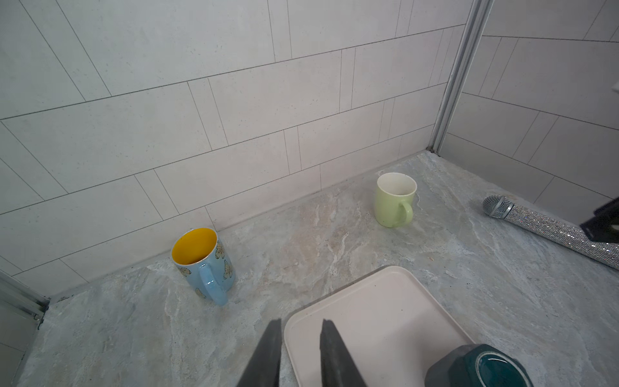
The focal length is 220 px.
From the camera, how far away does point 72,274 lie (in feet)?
1.62

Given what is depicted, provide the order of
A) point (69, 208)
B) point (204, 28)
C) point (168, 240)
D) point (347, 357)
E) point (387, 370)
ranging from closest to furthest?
point (347, 357), point (387, 370), point (204, 28), point (69, 208), point (168, 240)

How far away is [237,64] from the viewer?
0.42m

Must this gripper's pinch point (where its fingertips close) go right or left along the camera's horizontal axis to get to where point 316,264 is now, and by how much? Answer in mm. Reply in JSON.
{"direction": "right", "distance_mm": 39}

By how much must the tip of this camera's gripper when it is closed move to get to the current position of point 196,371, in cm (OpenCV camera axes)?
(-16.6, 20.2, 25.8)

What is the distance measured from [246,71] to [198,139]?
163mm

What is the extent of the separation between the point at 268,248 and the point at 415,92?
1.975ft

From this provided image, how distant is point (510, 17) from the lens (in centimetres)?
53.0

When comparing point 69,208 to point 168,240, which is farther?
point 168,240

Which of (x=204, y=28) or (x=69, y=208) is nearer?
(x=204, y=28)

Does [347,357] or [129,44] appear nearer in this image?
[347,357]

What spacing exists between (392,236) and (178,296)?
487 mm

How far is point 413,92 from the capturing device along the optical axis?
0.64 meters

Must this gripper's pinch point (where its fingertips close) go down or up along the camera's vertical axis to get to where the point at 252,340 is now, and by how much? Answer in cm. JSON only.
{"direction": "down", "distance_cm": 16.8}

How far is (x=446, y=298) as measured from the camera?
1.304ft

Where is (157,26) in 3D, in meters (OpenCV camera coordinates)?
(-0.223, -0.267, 0.343)

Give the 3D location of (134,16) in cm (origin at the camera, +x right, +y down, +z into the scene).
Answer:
(-24.8, -26.7, 32.6)

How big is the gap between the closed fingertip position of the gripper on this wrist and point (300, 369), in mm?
308

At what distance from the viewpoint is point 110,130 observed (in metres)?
0.39

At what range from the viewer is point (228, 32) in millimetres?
384

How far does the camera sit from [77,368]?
14.63 inches

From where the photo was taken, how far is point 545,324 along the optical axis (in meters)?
0.35

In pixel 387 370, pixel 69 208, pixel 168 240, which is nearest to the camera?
pixel 387 370

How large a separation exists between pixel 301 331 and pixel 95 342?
0.38m

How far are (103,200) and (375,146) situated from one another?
0.72 metres

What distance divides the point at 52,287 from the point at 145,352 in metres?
0.32

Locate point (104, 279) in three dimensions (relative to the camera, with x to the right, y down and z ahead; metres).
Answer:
(-0.457, 0.162, 0.509)
